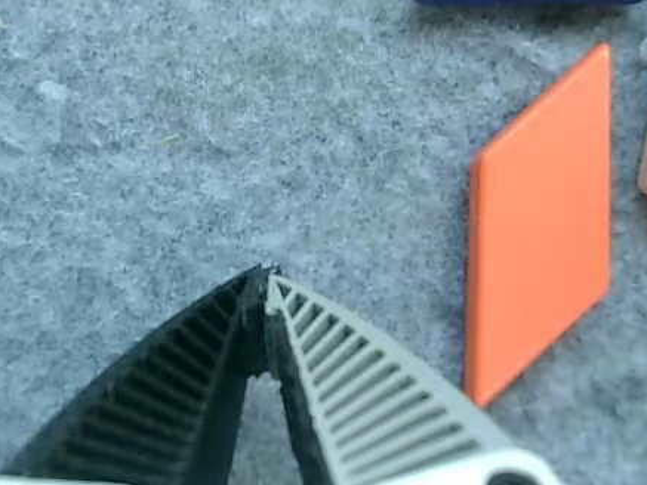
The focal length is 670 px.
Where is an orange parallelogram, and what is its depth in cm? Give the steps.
Pixel: (538, 244)
Edges: (470, 222), (610, 227)
Apparent span = √((610 - 470)² + (227 - 222)²) = 140 px
Physical span ≈ 2.6 cm
Distance from the camera = focal length · physical span / apparent span = 670 · 2.6 / 140 = 12.4 cm
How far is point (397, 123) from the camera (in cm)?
13.7
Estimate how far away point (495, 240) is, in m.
0.127
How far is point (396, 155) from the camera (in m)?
0.137
